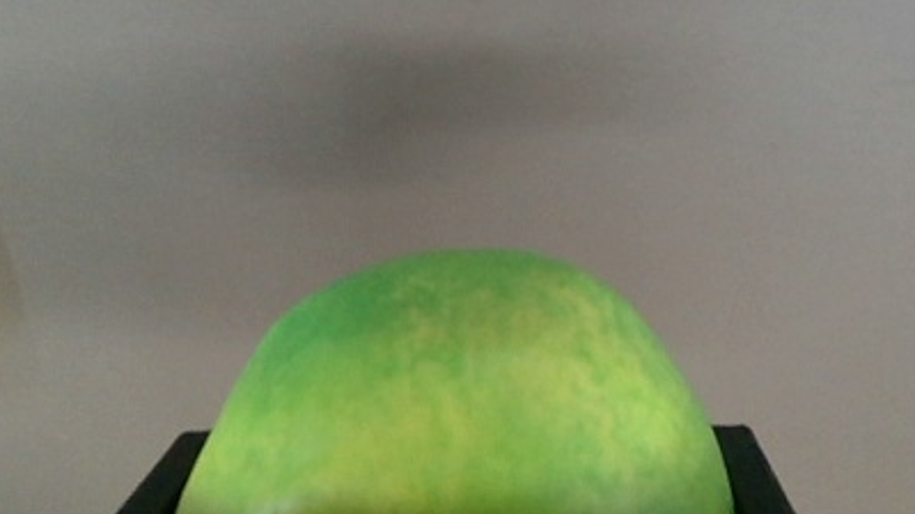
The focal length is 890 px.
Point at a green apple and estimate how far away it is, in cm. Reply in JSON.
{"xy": [457, 473], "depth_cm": 10.6}
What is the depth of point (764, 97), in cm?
39.0
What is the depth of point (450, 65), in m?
0.41
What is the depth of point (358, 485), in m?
0.10
